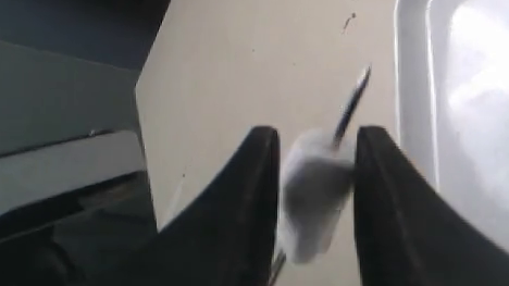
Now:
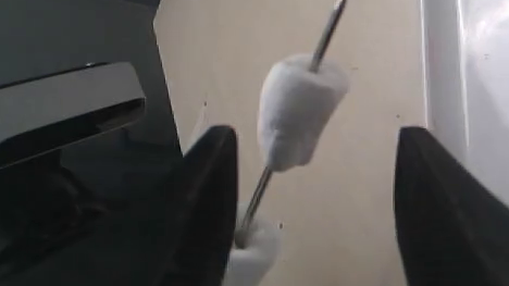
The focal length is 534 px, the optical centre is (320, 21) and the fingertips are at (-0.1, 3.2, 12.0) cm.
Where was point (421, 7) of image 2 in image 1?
[396, 83]
